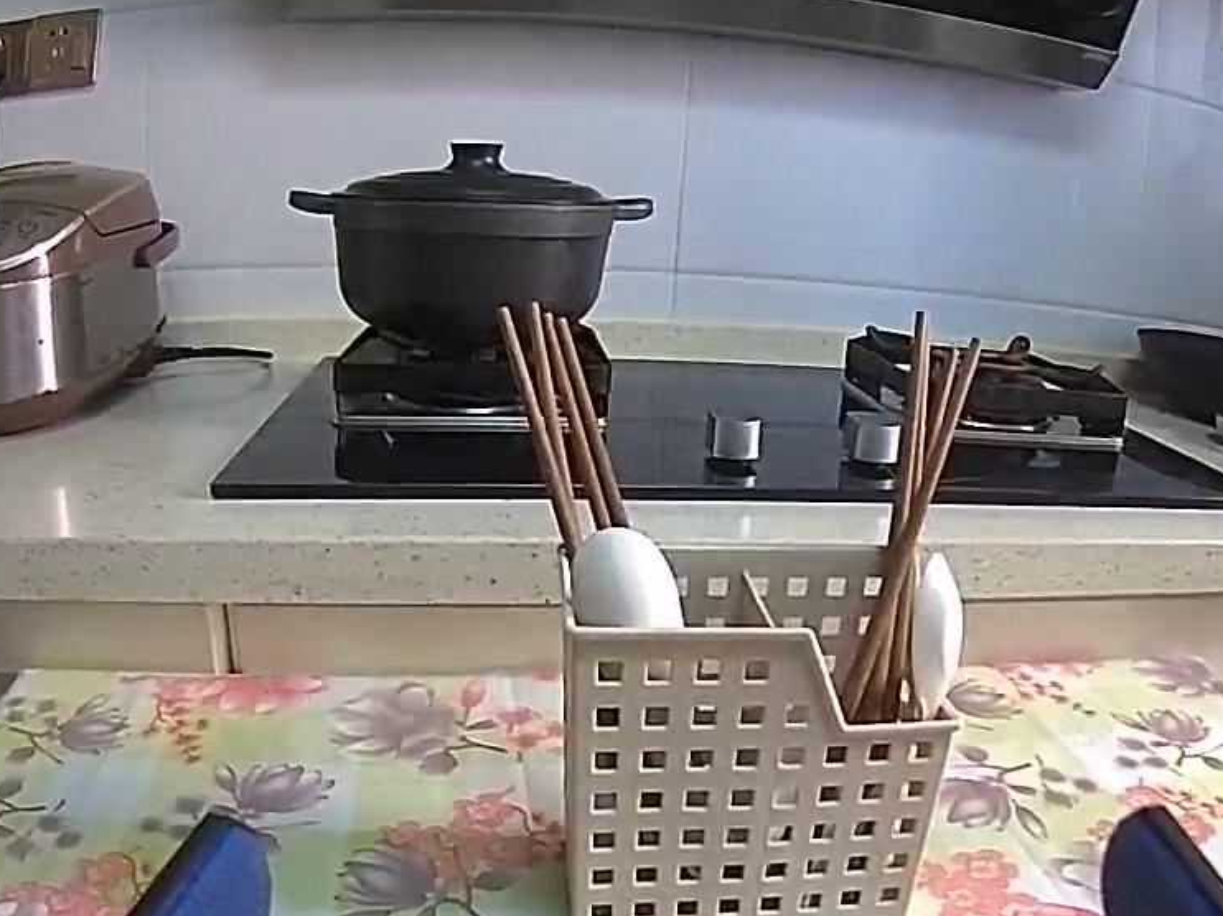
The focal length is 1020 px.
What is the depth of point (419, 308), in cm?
73.3
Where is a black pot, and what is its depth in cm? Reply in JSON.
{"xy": [473, 247], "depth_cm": 70.7}
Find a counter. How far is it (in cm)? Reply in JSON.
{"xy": [33, 486], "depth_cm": 59.0}
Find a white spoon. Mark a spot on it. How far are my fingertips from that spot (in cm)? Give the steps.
Where the fingertips would meet: pixel (685, 804), depth ≈ 13.1 cm
White spoon: pixel (627, 580), depth ≈ 33.7 cm
Forward = object depth - fingertip depth = 33.7 - 13.1 = 20.6 cm
Right of the fingertips ≈ -2.0 cm
Down from the fingertips ≈ -2.1 cm
Total distance = sqrt(forward^2 + right^2 + down^2) = sqrt(20.6^2 + (-2.0)^2 + (-2.1)^2) = 20.8 cm
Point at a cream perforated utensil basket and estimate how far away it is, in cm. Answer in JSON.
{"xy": [750, 799], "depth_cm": 36.7}
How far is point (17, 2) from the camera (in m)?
0.85
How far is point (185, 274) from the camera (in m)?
1.01
